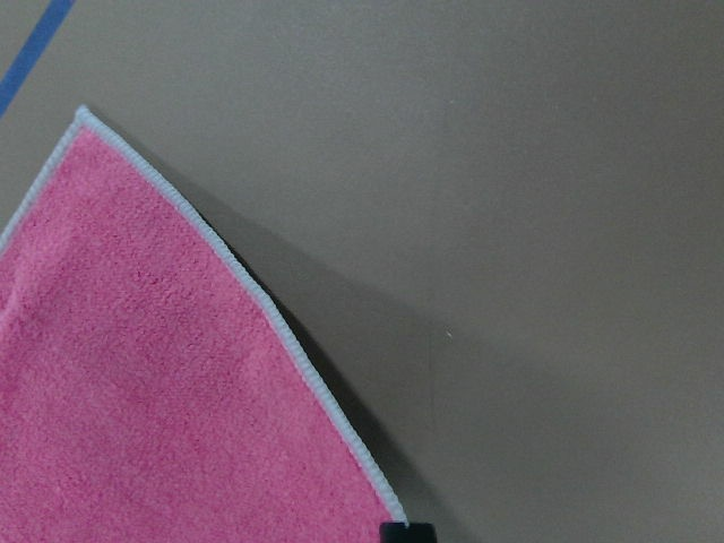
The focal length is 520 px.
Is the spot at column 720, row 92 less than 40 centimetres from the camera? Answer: yes
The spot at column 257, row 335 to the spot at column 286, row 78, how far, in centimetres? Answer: The distance is about 10.6 centimetres.
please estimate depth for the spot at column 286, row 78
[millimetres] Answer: Looks like 214 millimetres.
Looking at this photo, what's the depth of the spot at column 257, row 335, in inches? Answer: Somewhere near 8.4 inches.
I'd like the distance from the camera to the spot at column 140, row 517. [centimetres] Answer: Roughly 22.3 centimetres from the viewpoint.
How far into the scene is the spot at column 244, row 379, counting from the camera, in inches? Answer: Roughly 8.3 inches from the viewpoint.
